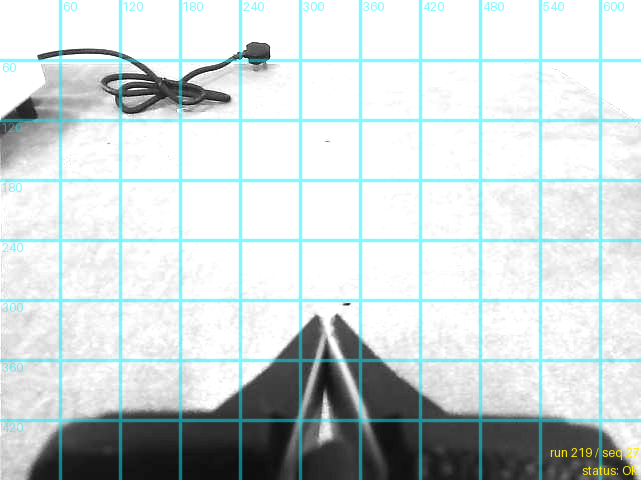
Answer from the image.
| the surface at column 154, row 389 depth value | 23 centimeters |
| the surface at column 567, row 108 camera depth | 57 centimeters |
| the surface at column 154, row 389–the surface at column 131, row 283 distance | 9 centimeters |
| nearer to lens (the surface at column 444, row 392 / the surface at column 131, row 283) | The surface at column 444, row 392 |
